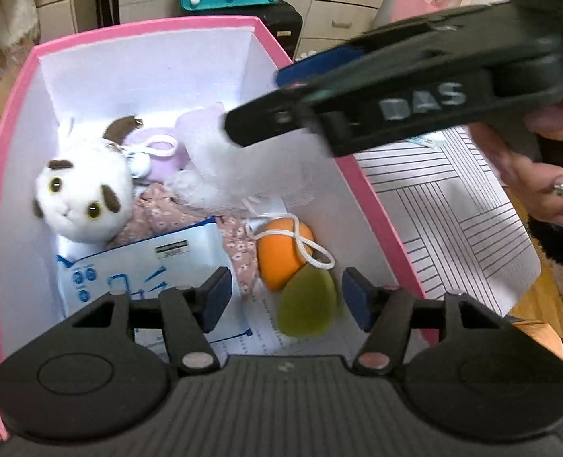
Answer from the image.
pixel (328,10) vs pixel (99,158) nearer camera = pixel (99,158)
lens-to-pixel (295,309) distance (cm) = 20
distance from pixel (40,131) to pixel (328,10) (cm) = 115
